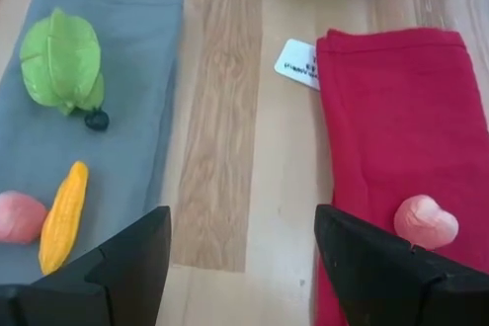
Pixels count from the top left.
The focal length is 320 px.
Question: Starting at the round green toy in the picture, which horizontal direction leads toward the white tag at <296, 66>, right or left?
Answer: Right

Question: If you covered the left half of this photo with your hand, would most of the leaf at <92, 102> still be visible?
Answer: No

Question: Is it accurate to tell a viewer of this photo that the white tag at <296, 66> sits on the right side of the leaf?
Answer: Yes

